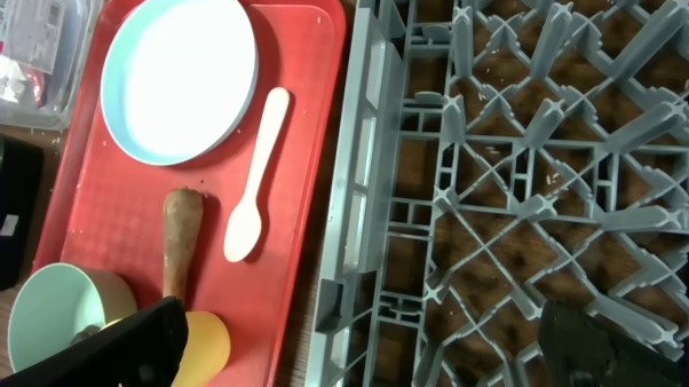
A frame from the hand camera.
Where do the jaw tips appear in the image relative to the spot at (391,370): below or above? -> Above
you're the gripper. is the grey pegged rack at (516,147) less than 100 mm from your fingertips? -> No
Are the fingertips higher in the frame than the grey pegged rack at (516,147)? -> No
